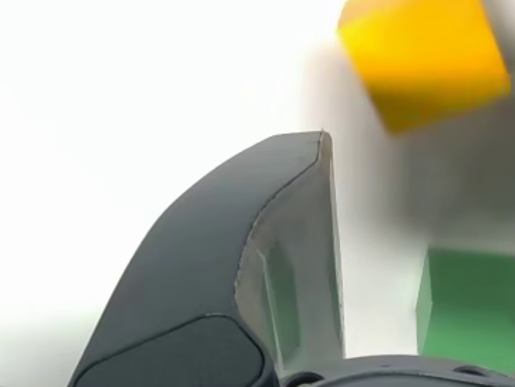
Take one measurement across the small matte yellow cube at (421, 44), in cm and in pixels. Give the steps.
True size ≈ 3.9 cm
Edge pixels: (358, 72), (486, 16)
Size in pixels = √((486 − 358)² + (72 − 16)²) = 140 px
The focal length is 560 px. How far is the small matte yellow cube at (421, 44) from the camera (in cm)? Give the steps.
Distance from the camera = focal length × true size ÷ size in pixels = 560 × 3.9 ÷ 140 = 15.6 cm
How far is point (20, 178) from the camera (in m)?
0.26
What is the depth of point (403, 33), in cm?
15.9
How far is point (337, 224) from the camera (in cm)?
25.0
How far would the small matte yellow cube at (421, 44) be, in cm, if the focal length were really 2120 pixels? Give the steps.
Distance from the camera = focal length × true size ÷ size in pixels = 2120 × 3.9 ÷ 140 = 59.1 cm
